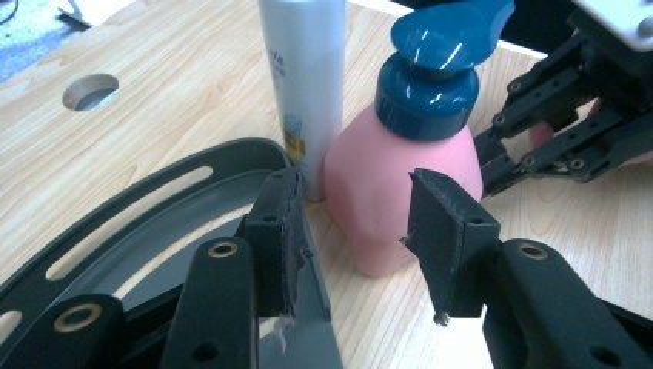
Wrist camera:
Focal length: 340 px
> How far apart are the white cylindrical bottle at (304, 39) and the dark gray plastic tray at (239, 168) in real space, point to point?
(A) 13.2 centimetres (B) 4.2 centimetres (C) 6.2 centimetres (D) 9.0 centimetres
(A) 13.2 centimetres
